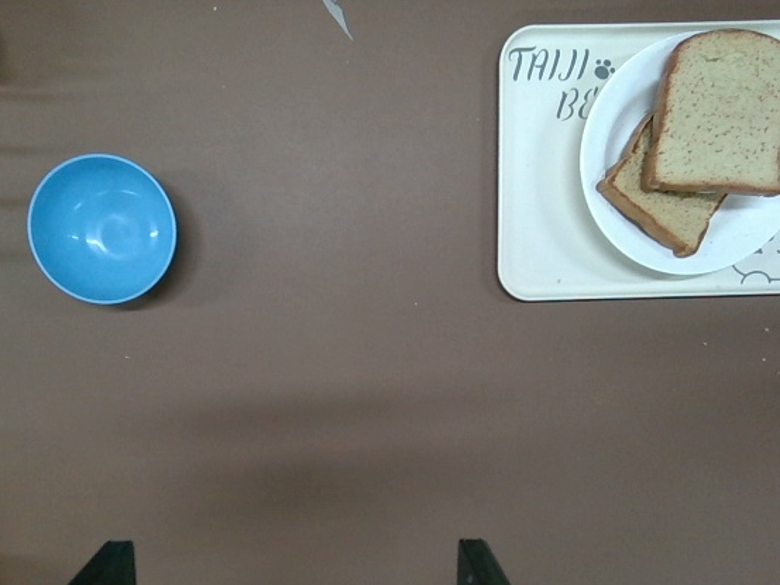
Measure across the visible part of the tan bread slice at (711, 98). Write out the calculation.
Physical span ≈ 14.3 cm
Endpoints: (711, 31), (711, 191)
Apparent span = 191 - 31 = 160 px
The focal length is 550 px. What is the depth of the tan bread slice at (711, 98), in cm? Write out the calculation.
Distance = focal length * physical span / apparent span = 550 * 14.3 / 160 = 49.2 cm
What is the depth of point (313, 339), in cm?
56.7
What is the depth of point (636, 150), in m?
0.521
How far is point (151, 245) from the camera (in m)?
0.539
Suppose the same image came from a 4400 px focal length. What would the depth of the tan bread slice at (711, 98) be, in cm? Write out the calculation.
Distance = focal length * physical span / apparent span = 4400 * 14.3 / 160 = 393.2 cm
